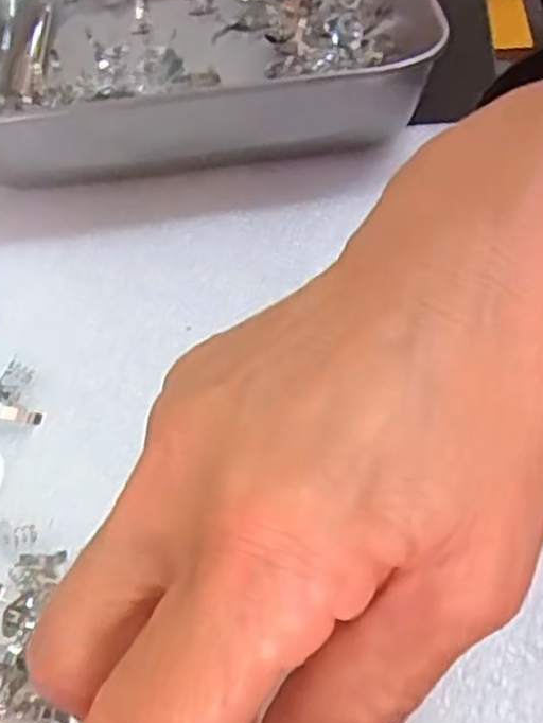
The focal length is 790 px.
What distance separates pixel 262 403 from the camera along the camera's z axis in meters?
0.131

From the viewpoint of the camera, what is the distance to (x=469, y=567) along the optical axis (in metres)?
0.132

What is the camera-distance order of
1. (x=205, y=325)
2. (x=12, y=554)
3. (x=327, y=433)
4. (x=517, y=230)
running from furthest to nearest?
(x=205, y=325) > (x=12, y=554) > (x=517, y=230) > (x=327, y=433)

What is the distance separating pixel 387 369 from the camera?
0.423ft

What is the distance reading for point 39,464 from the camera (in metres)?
0.250

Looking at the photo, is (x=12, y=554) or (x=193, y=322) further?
(x=193, y=322)

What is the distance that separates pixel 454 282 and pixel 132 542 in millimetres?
72

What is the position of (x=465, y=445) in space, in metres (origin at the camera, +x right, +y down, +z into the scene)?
(0.031, 0.014, 0.128)

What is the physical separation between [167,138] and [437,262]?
6.84 inches

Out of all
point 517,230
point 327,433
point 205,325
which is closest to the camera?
point 327,433

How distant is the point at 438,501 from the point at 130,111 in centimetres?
20.2

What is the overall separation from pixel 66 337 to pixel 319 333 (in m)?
0.159

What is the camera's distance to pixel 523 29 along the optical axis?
0.836 m

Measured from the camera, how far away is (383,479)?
0.394ft

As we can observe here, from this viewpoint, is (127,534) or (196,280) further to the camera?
(196,280)

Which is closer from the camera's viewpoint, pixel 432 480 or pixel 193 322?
pixel 432 480

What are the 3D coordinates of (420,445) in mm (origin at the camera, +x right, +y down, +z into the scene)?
(24, 13, 124)

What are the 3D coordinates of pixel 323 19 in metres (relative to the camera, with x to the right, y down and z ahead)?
(0.025, -0.163, 0.373)

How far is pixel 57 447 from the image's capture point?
254 mm

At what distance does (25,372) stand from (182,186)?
0.331 ft

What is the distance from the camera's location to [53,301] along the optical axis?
0.950ft

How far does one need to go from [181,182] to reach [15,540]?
0.507ft

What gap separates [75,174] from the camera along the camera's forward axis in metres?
0.307
